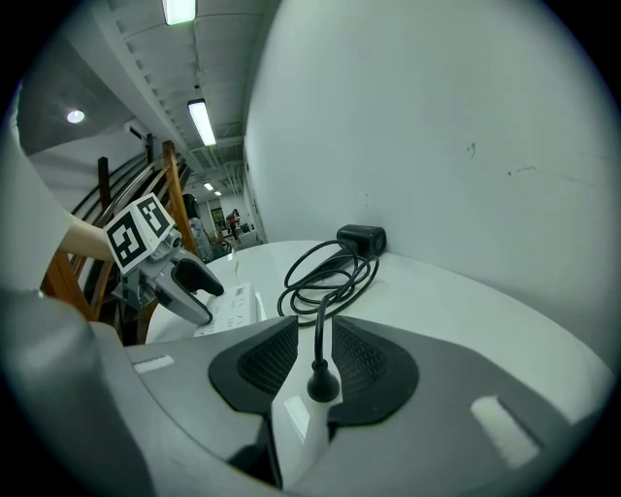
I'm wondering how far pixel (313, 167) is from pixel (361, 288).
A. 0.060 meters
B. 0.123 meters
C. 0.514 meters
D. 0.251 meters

C

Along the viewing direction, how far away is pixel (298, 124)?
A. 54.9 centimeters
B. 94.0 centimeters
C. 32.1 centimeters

A

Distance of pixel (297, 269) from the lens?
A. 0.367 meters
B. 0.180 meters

A

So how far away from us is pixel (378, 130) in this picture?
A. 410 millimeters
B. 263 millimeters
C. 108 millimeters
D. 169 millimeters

B

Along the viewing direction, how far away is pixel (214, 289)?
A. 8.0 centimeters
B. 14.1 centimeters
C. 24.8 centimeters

C

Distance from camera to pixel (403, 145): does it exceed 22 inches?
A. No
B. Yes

A

